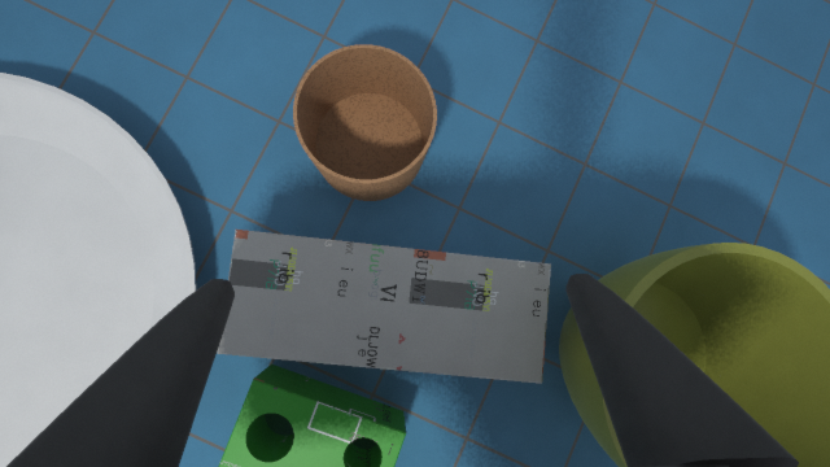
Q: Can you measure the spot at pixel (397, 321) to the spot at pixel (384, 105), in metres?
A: 0.109
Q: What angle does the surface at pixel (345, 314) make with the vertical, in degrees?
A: 90
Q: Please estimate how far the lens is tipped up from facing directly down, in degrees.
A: 7
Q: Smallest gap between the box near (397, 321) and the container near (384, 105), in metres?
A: 0.023
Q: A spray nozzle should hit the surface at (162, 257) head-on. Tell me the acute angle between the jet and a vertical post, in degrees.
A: 20
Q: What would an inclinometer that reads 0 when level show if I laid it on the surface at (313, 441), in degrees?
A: 0
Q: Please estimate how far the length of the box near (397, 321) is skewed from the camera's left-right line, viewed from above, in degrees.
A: 6
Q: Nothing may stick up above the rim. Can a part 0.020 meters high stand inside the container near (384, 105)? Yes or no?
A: Yes.
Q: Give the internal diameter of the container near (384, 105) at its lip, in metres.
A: 0.055
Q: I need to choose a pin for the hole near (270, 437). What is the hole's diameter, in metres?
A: 0.020
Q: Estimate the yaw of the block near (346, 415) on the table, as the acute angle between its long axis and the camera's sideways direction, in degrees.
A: 20
